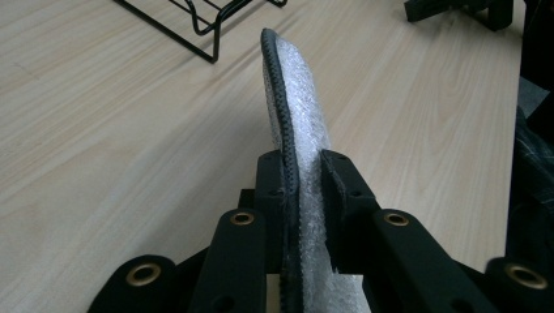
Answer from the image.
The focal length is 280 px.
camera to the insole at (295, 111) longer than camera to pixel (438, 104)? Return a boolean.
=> False
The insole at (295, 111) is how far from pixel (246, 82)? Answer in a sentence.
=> A straight line from pixel (246, 82) to the insole at (295, 111) would be 0.113 m long.
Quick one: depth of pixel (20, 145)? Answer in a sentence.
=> Pixel (20, 145) appears at a camera distance of 0.155 m.
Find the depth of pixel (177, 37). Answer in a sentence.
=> Seen from the camera, pixel (177, 37) lies at a depth of 0.218 m.
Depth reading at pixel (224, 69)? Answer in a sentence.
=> Pixel (224, 69) sits 0.217 m from the camera.
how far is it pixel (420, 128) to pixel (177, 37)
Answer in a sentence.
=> In the real scene, pixel (420, 128) and pixel (177, 37) are separated by 0.211 m, point to point.
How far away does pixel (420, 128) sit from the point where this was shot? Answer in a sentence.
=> Along the camera's viewing axis, pixel (420, 128) is 0.239 m out.
